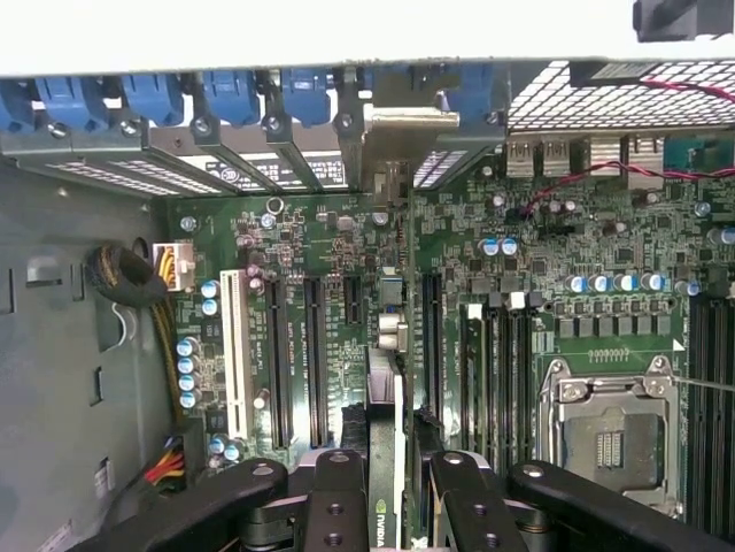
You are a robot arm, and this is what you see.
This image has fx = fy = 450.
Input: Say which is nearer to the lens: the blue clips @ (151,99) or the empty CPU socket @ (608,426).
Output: blue clips
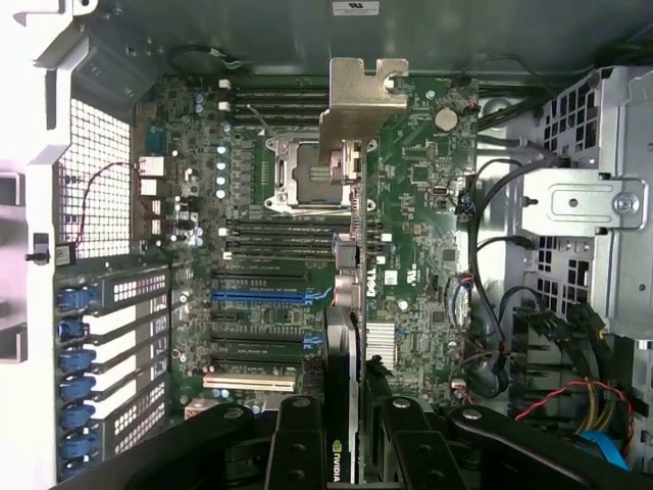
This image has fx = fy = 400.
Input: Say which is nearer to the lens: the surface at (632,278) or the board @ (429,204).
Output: surface at (632,278)
